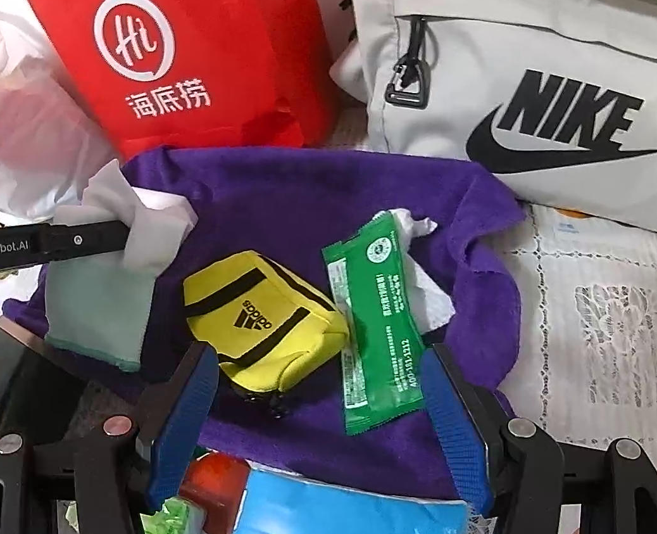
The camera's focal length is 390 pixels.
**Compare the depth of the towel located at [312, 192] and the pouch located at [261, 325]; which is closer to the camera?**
pouch

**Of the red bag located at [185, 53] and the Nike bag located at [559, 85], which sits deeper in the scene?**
red bag

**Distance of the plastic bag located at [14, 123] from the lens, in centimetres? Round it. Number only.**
29

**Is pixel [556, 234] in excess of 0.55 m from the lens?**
nope

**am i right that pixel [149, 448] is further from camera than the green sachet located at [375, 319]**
nope

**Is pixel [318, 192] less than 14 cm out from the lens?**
nope

